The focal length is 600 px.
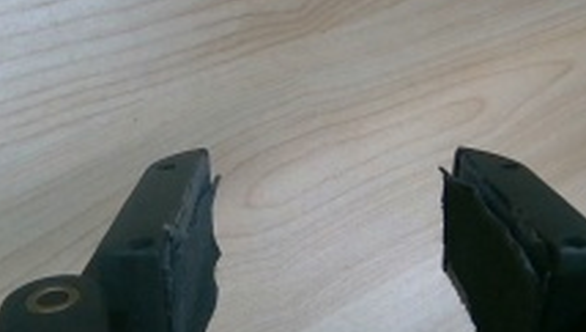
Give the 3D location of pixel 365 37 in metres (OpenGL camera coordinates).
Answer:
(0.027, 0.047, -0.223)

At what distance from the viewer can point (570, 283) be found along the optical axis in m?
0.076

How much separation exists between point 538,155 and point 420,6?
0.076m

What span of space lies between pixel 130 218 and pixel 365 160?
138 mm

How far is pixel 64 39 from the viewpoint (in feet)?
0.617

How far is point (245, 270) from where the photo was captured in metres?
0.196

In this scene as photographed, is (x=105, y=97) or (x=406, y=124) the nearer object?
(x=105, y=97)

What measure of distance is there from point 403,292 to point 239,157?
0.077 meters

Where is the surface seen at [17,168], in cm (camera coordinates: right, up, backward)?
(-8.2, -0.1, -17.8)

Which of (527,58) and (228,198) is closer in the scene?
(228,198)

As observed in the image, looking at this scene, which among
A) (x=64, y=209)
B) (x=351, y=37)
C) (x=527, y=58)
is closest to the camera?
(x=64, y=209)

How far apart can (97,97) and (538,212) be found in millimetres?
144

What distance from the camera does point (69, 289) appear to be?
3.00 inches

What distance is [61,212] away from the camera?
18.0 centimetres

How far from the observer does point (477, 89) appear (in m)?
0.236

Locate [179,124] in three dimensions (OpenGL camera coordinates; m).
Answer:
(-0.037, 0.013, -0.196)

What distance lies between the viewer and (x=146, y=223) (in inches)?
3.38

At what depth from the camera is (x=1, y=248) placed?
17.3 cm

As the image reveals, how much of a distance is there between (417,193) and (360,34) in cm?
6.2

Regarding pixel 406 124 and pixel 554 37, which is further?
pixel 554 37

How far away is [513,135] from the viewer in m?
0.239

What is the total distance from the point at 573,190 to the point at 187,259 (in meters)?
0.204

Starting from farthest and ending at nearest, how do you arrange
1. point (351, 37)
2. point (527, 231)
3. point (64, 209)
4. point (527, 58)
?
1. point (527, 58)
2. point (351, 37)
3. point (64, 209)
4. point (527, 231)
